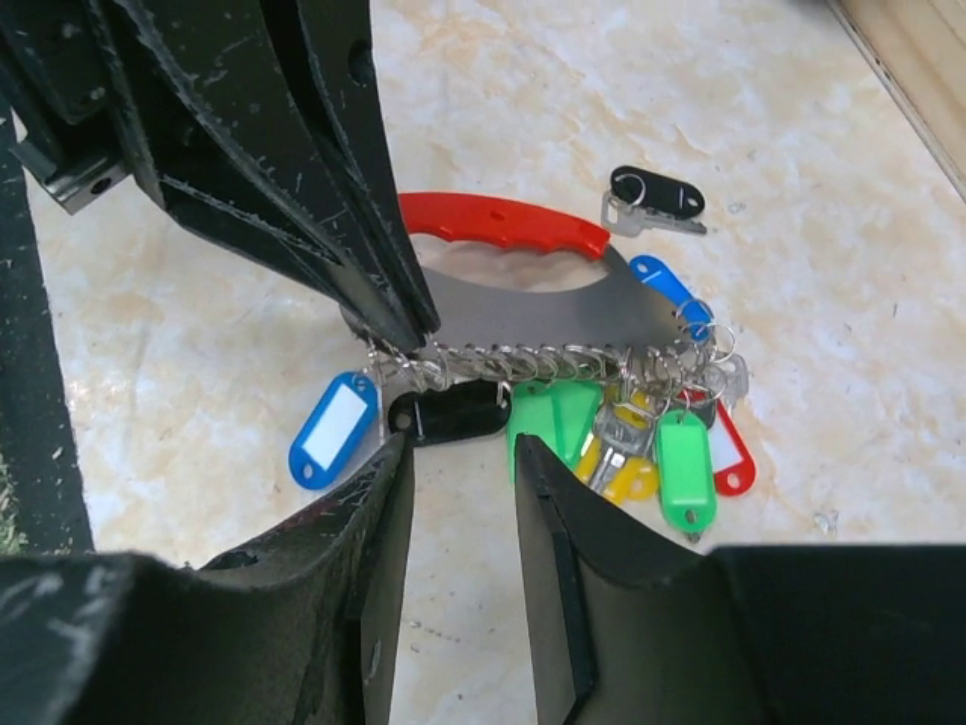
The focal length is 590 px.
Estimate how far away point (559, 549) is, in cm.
8.0
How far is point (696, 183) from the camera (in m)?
0.299
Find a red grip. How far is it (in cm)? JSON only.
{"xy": [471, 218], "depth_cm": 23.9}
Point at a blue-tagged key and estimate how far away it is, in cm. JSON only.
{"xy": [334, 431], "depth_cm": 21.3}
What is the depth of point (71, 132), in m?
0.138
